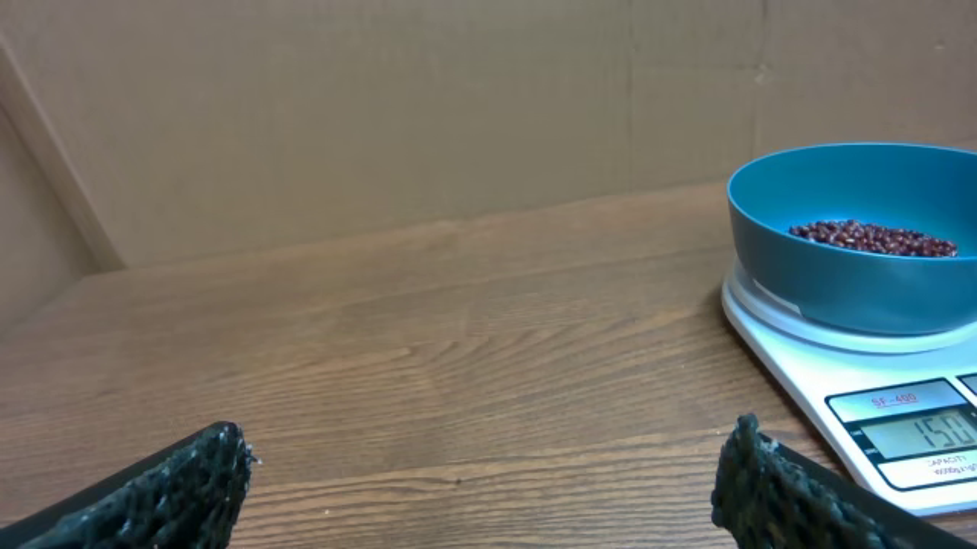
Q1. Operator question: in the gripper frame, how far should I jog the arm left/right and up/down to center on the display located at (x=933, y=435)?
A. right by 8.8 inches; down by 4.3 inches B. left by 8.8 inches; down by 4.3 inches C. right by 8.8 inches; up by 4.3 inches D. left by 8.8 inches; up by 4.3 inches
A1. A

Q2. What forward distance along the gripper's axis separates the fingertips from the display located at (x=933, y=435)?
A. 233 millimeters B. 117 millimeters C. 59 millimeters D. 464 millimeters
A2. B

